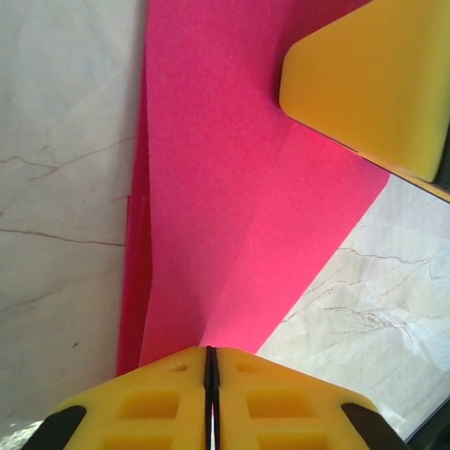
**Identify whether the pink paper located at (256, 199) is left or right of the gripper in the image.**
Right

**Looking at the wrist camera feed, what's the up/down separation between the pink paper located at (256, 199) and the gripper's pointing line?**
Up: 0.037 metres

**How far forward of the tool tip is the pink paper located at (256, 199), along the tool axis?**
Roughly 0.021 metres

